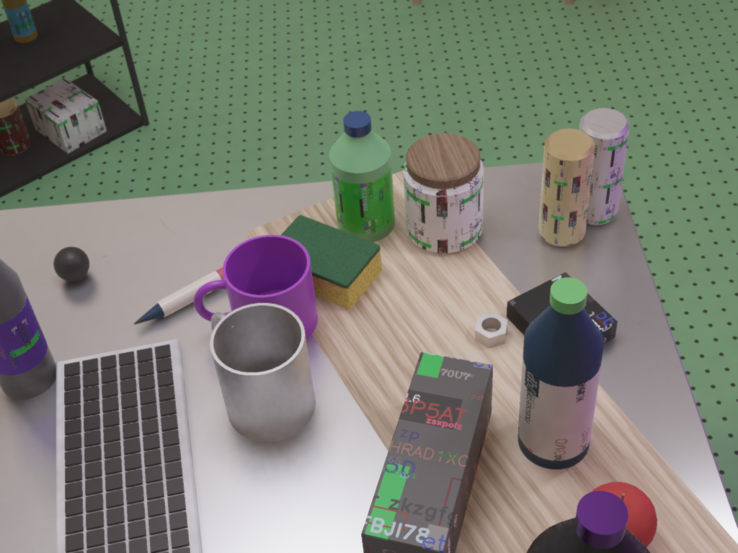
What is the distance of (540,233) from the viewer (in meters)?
1.24

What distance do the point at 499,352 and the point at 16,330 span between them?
0.49m

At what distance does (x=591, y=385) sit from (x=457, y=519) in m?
0.17

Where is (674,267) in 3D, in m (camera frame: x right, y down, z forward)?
(0.579, -0.017, 2.057)

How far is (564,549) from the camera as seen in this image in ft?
2.17

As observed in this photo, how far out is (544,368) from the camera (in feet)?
3.04

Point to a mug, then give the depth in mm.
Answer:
(267, 276), 1190 mm

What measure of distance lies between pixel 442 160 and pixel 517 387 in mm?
260

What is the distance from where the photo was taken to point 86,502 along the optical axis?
1014mm

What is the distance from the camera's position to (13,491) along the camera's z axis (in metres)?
1.05

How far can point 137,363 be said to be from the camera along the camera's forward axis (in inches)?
44.61

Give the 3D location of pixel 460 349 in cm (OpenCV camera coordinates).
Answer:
(9.6, 7.7, 113.6)

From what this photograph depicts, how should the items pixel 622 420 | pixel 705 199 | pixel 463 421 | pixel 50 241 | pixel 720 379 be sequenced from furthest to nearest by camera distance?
pixel 705 199 → pixel 720 379 → pixel 50 241 → pixel 622 420 → pixel 463 421

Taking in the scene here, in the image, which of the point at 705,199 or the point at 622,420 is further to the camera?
the point at 705,199

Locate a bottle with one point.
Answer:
(362,180)

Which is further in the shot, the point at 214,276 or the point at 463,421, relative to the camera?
the point at 214,276

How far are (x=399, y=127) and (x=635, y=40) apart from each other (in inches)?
25.01

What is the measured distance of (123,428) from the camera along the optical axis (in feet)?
3.51

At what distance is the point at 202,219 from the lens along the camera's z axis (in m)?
1.30
